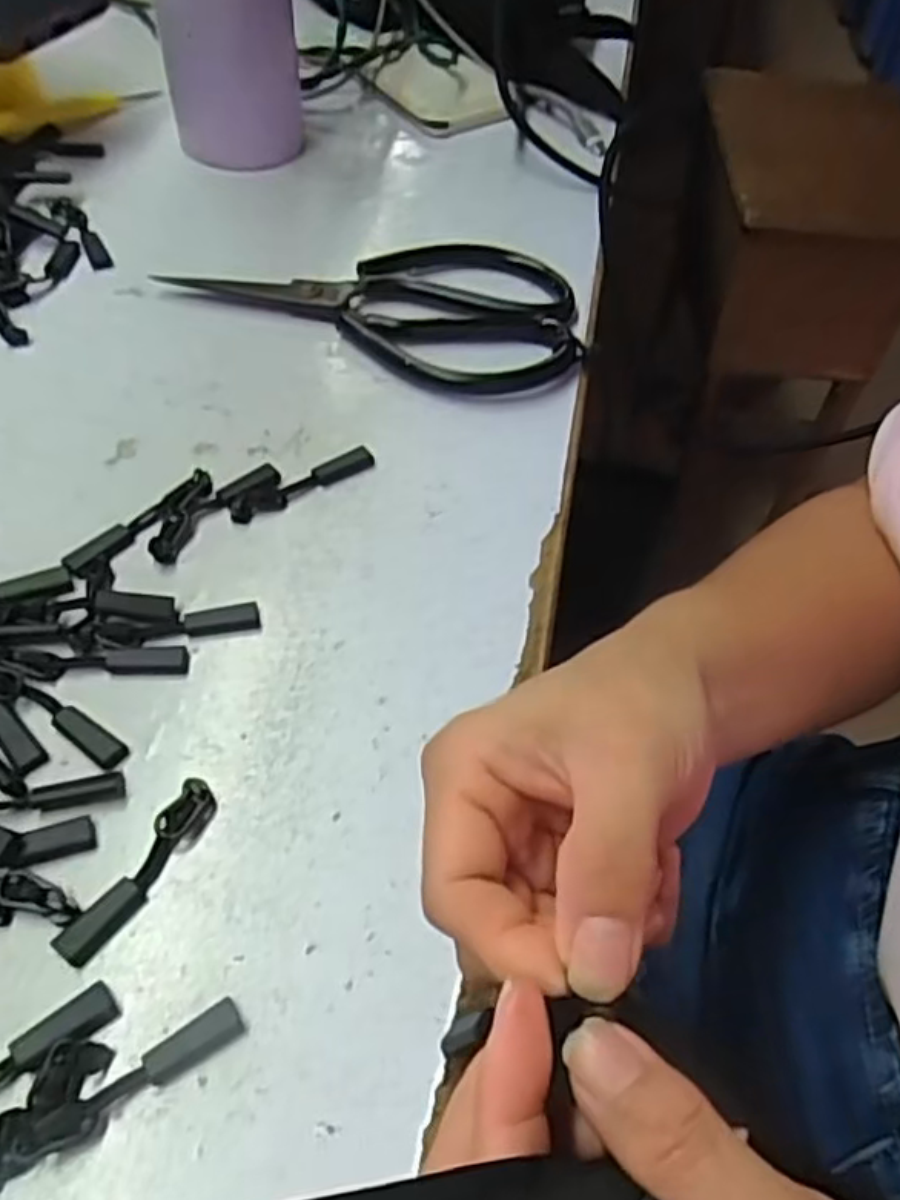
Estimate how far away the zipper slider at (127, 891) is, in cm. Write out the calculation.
Edge pixels: (210, 787), (65, 962)
True size ≈ 6.2 cm
Apparent size = √((210 - 65)² + (962 - 787)²) = 227 px
Focal length ≈ 870 px
Distance = focal length × true size / apparent size = 870 × 6.2 / 227 = 23.8 cm
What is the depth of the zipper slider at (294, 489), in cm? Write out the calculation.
Edge pixels: (229, 514), (374, 457)
True size ≈ 5.9 cm
Apparent size = √((374 - 229)² + (514 - 457)²) = 156 px
Distance = focal length × true size / apparent size = 870 × 5.9 / 156 = 32.9 cm
